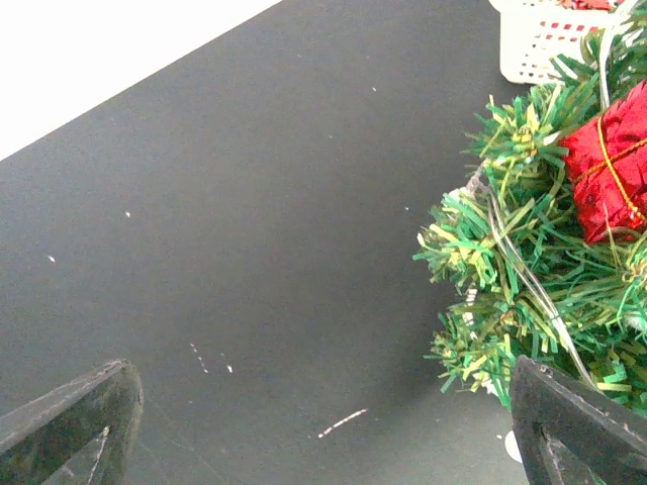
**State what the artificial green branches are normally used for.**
Christmas decoration

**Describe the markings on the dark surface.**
The dark surface has scattered small white specks and scratches.

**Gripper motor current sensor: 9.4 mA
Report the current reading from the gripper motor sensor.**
The gripper motor current sensor reads 9.4 mA.

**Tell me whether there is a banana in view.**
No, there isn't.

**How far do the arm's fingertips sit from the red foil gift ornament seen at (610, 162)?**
Approx. 0.095 meters

